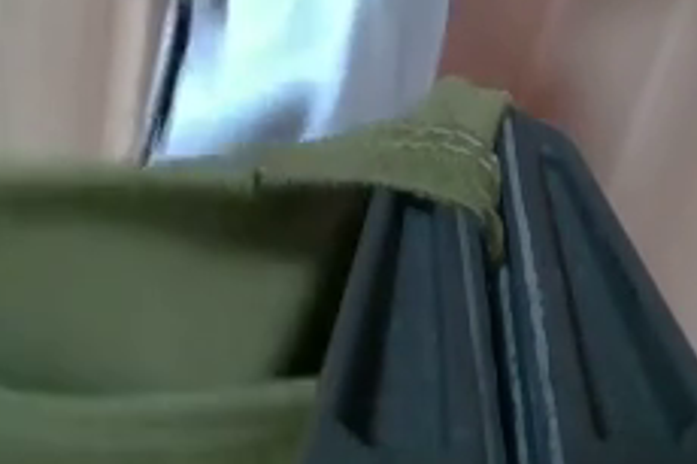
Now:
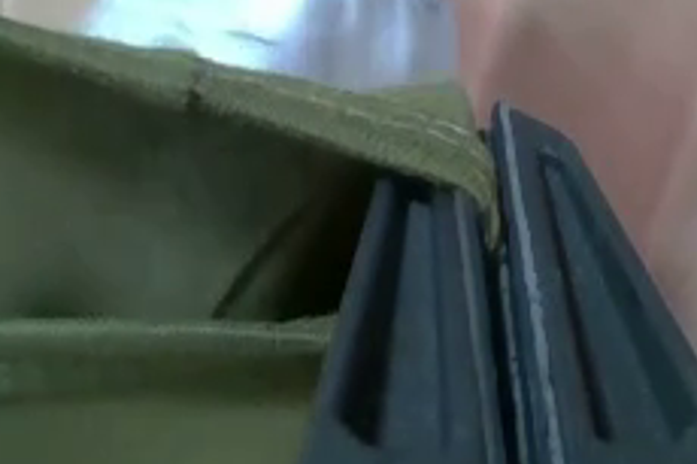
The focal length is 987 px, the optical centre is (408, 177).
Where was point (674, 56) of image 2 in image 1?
out of view
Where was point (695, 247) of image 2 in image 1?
[581, 58]
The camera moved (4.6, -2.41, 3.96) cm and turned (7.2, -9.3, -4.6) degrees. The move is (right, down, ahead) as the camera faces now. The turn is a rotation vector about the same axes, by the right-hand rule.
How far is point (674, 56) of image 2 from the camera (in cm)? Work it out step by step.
In image 1: out of view, so can't triangulate
Estimated depth: about 50.9 cm
